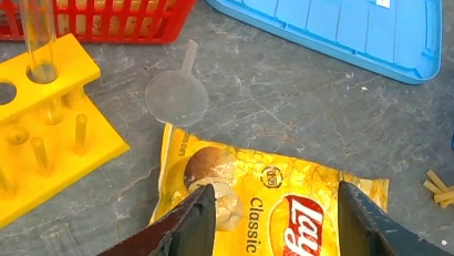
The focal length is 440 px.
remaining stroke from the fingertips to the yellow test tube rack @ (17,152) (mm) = 144
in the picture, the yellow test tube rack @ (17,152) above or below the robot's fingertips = above
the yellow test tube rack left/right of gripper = left
